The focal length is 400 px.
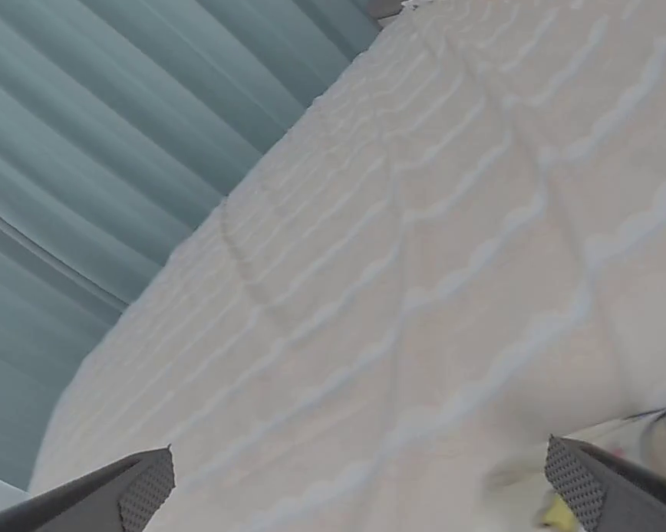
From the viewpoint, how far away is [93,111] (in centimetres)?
106.9

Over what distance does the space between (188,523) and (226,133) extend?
1124mm

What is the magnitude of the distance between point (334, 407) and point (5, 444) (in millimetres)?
2372

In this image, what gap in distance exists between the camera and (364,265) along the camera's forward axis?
0.341 metres

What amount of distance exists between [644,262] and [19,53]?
1.488 metres

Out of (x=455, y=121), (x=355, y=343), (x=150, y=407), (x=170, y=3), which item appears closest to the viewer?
(x=355, y=343)

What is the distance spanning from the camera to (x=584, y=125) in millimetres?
236

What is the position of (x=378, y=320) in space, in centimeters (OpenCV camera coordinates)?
(3.3, 4.0, 28.6)

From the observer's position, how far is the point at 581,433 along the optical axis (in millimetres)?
138

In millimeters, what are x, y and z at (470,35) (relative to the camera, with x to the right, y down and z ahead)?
(178, -300, 454)

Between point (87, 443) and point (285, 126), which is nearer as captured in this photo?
point (87, 443)

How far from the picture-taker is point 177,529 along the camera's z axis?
31.1 cm

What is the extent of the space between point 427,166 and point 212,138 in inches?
39.87

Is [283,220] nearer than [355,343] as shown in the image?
No

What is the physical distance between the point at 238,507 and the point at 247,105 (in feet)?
3.767

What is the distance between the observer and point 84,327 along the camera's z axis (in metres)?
1.406

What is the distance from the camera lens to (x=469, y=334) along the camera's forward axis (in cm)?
21.9

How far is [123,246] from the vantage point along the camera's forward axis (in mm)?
1297

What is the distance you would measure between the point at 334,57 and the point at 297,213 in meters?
0.864

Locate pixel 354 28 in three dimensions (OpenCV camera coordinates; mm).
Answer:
(66, -764, 1160)

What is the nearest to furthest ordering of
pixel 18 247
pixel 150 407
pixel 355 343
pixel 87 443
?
pixel 355 343 < pixel 150 407 < pixel 87 443 < pixel 18 247

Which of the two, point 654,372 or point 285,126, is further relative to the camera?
point 285,126

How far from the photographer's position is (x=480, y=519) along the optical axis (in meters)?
0.150
